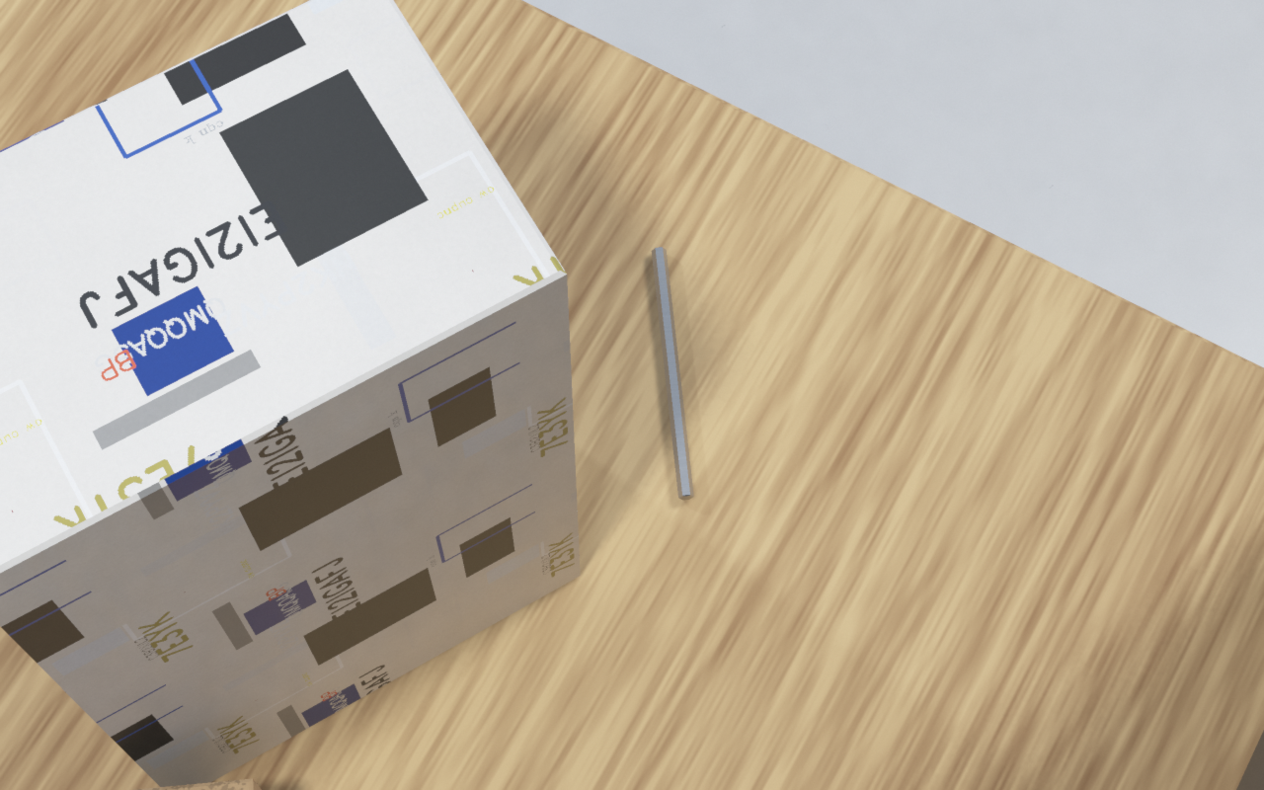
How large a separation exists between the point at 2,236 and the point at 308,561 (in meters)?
0.08

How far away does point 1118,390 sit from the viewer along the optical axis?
1.664ft

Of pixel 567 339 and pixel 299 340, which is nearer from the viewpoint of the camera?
pixel 299 340

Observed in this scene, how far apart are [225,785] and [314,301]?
134 mm

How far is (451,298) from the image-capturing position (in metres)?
0.33

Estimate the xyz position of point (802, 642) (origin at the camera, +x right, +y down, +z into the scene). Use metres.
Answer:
(0.039, 0.056, 0.484)

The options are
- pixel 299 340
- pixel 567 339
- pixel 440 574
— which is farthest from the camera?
pixel 440 574

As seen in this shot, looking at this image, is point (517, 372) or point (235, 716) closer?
point (517, 372)

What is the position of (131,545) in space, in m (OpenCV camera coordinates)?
(-0.078, 0.024, 0.334)

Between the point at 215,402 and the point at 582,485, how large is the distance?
180 mm

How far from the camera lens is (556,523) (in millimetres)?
444

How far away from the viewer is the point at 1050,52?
1.62m

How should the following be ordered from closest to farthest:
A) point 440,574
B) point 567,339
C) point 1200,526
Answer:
point 567,339 < point 440,574 < point 1200,526

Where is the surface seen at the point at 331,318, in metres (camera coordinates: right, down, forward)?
(-0.047, -0.012, 0.331)

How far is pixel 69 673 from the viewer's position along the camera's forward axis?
14.45 inches

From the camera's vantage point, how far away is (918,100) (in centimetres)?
160.6

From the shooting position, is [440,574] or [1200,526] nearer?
[440,574]

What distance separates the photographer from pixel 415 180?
340 mm

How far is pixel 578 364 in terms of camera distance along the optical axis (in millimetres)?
508

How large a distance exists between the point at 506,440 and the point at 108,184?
3.42 inches

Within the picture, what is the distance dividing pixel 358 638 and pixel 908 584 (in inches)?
5.12

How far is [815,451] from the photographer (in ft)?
1.64

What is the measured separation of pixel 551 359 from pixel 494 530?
0.07m
